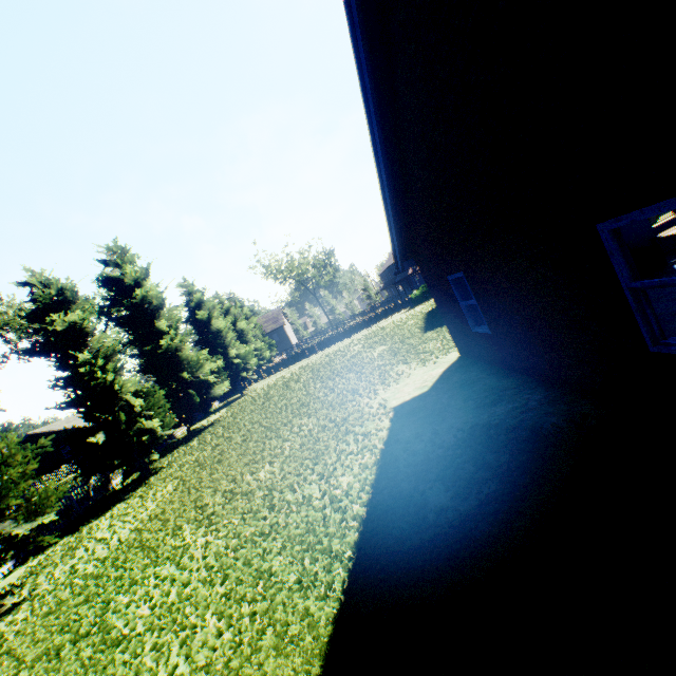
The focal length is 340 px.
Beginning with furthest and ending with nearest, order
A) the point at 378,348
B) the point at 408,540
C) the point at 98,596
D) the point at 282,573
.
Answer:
the point at 378,348 → the point at 98,596 → the point at 282,573 → the point at 408,540

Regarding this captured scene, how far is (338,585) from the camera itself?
3.95m

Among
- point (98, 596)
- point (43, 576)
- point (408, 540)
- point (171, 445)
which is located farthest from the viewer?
point (171, 445)

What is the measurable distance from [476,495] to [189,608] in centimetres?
442

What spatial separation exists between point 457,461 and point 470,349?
513cm

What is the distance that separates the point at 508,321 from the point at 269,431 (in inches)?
369

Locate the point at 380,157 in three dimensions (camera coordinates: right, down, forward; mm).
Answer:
(984, -4142, 7773)

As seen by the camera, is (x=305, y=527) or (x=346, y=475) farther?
(x=346, y=475)

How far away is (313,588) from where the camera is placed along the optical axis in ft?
13.5

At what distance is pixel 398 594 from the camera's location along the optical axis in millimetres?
3465

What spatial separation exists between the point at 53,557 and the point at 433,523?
42.5 ft

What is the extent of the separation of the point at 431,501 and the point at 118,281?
2384 cm

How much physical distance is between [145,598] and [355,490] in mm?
3930

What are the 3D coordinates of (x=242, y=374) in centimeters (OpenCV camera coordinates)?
(-897, 342, 3170)

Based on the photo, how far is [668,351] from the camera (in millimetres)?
3689

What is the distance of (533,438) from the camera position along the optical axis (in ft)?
15.9

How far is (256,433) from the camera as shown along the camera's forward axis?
13508 mm

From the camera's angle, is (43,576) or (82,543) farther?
(82,543)

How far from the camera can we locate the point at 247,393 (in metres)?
31.2

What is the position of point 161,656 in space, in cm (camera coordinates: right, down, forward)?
(-217, 391, 415)

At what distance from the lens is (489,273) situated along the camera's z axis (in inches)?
261

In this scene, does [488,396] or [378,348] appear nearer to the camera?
[488,396]

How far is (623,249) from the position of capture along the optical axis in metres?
3.81
